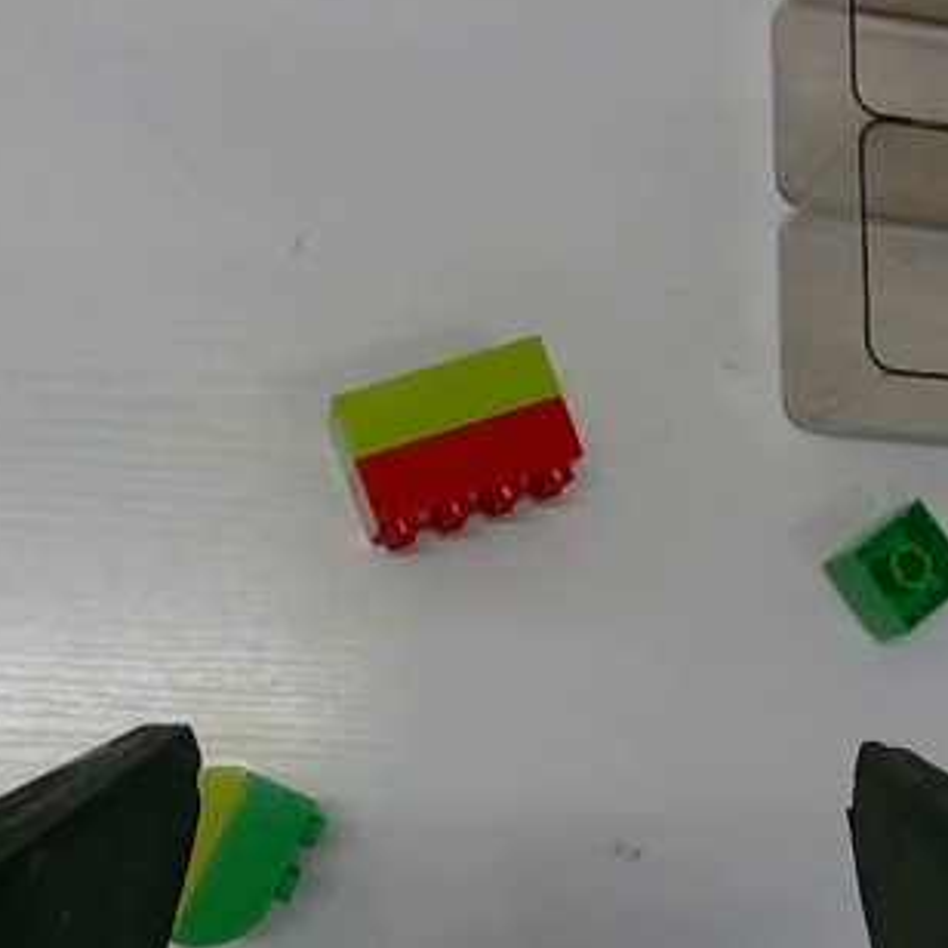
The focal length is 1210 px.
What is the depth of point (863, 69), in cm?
42.1
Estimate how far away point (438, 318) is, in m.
0.376
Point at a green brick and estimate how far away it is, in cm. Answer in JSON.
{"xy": [897, 570], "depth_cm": 38.8}
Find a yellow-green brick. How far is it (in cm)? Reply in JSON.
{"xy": [413, 407], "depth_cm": 34.0}
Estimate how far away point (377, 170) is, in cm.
37.8
